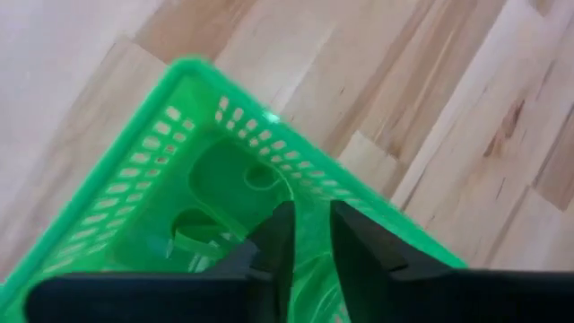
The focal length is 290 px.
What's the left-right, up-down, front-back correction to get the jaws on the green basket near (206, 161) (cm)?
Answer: left by 5.3, then up by 0.5, then forward by 4.7
